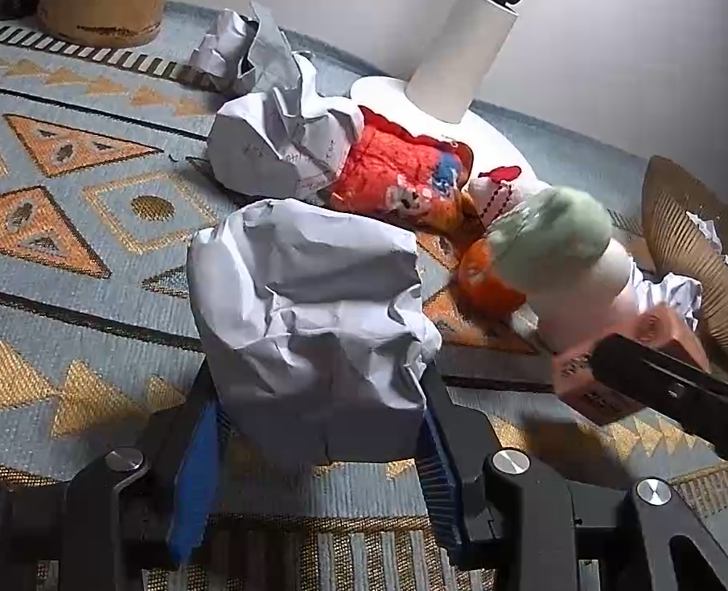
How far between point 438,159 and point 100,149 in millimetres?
173

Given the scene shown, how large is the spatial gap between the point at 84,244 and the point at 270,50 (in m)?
0.164

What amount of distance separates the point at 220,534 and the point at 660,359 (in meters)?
0.148

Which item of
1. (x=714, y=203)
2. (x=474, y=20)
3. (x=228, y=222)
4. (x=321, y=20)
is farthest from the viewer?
(x=714, y=203)

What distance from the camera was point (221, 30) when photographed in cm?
25.1

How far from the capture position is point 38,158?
0.176 meters

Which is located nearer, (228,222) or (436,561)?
(228,222)

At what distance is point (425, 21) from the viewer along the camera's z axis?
0.363 metres

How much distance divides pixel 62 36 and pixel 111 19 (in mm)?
37

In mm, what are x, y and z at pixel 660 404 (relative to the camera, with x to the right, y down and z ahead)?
(98, 38, 140)

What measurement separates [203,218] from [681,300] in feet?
0.862

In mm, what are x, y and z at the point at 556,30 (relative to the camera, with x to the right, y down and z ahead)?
(182, -233, 380)

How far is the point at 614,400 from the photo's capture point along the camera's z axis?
0.572ft

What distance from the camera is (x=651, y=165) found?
0.367 m

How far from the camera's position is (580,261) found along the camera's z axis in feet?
0.574

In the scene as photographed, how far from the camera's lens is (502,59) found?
397mm

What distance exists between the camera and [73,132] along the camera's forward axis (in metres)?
0.196

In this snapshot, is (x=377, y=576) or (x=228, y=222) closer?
(x=228, y=222)

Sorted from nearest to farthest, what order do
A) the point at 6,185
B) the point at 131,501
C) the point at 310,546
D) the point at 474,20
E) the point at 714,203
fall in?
the point at 131,501
the point at 310,546
the point at 6,185
the point at 474,20
the point at 714,203

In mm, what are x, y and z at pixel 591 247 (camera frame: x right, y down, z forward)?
(86, -16, 171)

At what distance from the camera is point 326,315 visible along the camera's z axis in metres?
0.099

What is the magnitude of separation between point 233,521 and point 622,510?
0.100 meters

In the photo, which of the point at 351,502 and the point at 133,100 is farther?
the point at 133,100
